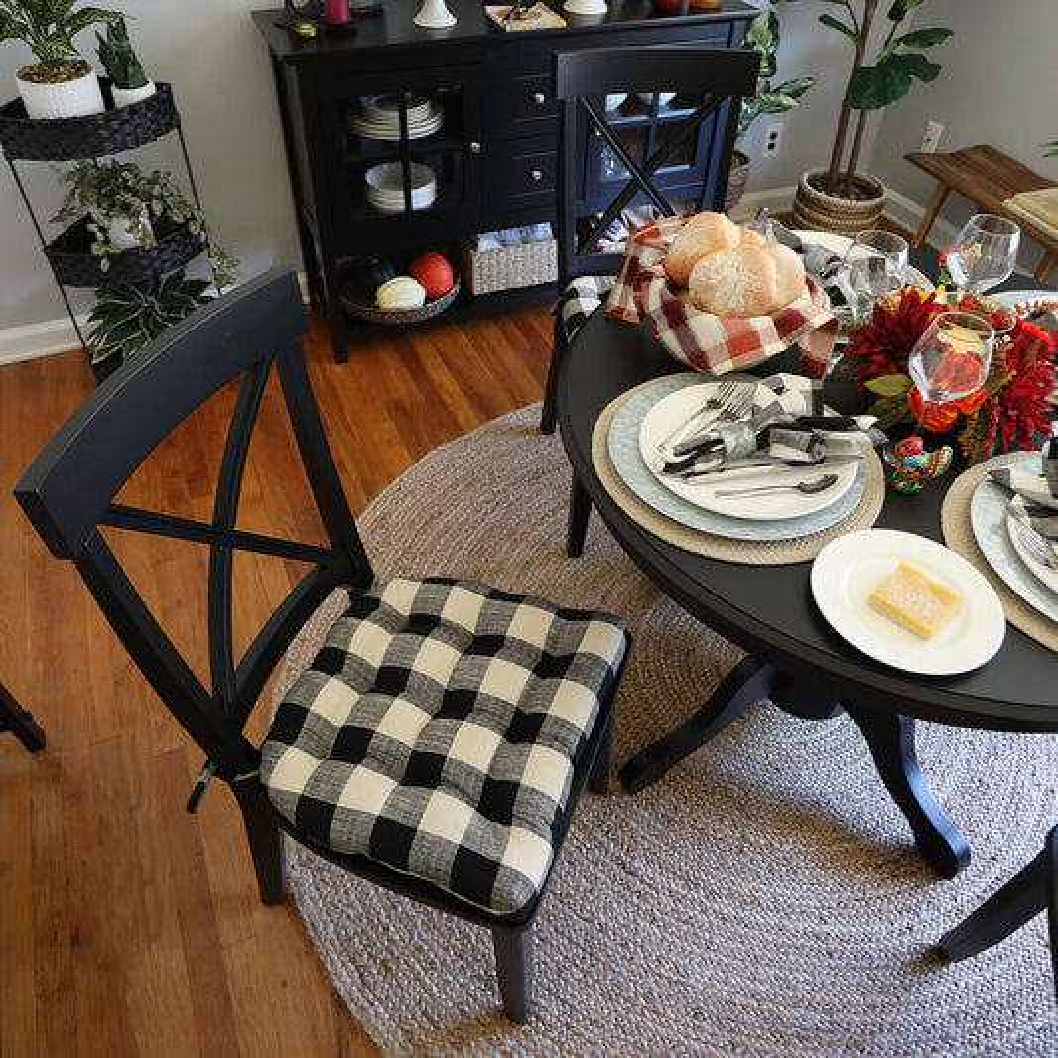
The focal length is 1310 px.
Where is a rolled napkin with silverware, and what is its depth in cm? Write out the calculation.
Location: (775, 431)
Opposite edges: (663, 457), (872, 415)
Apparent span = sqrt((872 - 663)^2 + (457 - 415)^2) = 213 px
Physical span: about 26.6 cm
Distance from the camera = focal length * physical span / apparent span = 1310 * 26.6 / 213 = 163.6 cm
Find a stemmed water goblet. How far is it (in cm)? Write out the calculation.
Location: (947, 364)
Opposite edges: (892, 463), (975, 316)
Apparent span = sqrt((975 - 892)^2 + (463 - 316)^2) = 169 px
Physical span: about 20.4 cm
Distance from the camera = focal length * physical span / apparent span = 1310 * 20.4 / 169 = 158.1 cm
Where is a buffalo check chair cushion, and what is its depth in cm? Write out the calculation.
Location: (445, 733)
Opposite edges: (290, 824), (620, 626)
Apparent span = sqrt((620 - 290)^2 + (824 - 626)^2) = 385 px
Physical span: about 48.4 cm
Distance from the camera = focal length * physical span / apparent span = 1310 * 48.4 / 385 = 164.7 cm
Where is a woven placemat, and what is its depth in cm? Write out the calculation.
Location: (725, 542)
Opposite edges: (602, 483), (870, 527)
Apparent span = sqrt((870 - 602)^2 + (527 - 483)^2) = 272 px
Physical span: about 32.5 cm
Distance from the camera = focal length * physical span / apparent span = 1310 * 32.5 / 272 = 156.5 cm
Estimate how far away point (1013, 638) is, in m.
1.476
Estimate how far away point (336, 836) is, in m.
1.569
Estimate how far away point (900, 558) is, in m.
1.548
